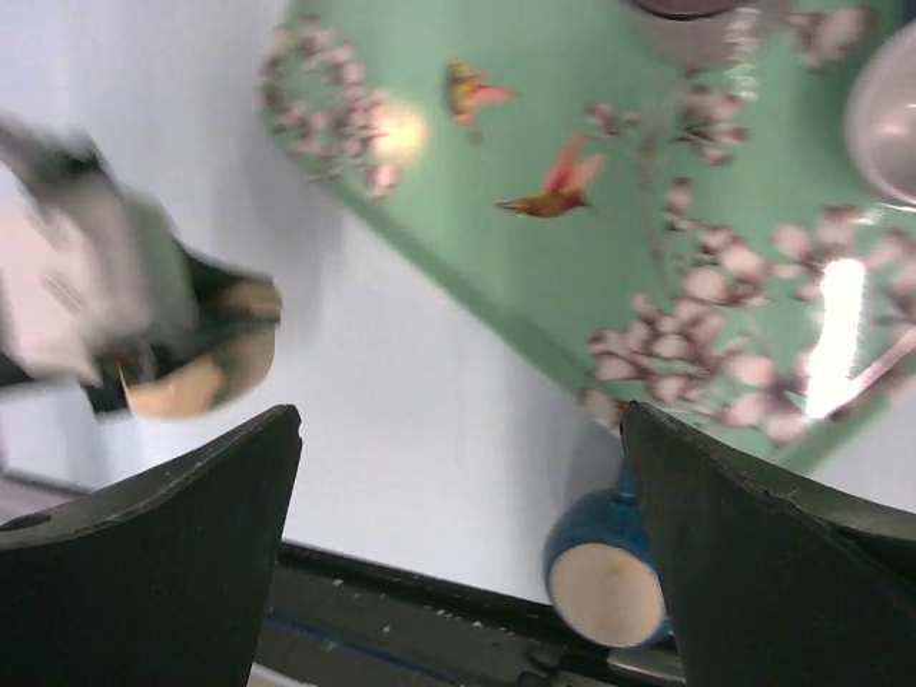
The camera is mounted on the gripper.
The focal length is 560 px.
In this image, the dark blue mug near (598, 564) sits on the gripper's right.
The lateral correction needed for the green floral tray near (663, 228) is to the right.
The camera is separated from the dark blue mug near (598, 564) by 12.2 inches.
